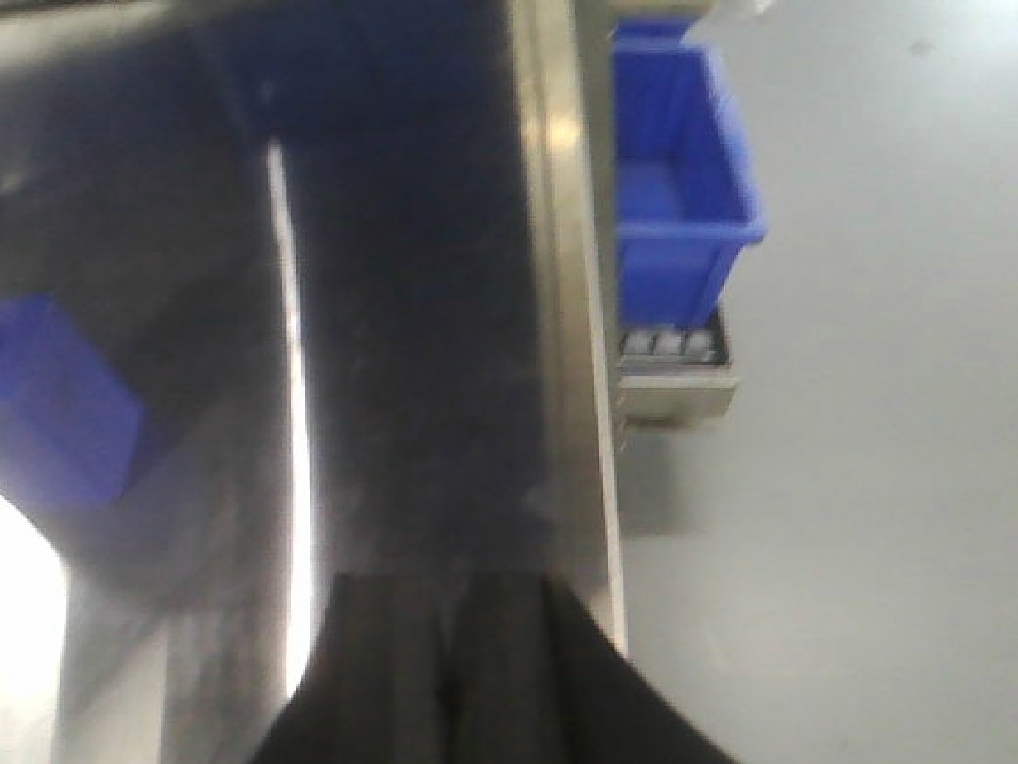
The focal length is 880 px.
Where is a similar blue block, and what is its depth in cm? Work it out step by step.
Pixel: (681, 160)
Opposite edges: (687, 44), (695, 326)
Apparent span = √((695 − 687)² + (326 − 44)²) = 282 px
True span ≈ 38.3 cm
Depth = focal length × true span ÷ apparent span = 880 × 38.3 ÷ 282 = 119.5 cm
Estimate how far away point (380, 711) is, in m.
0.087
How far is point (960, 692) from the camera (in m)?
1.041
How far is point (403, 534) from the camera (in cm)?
29.4
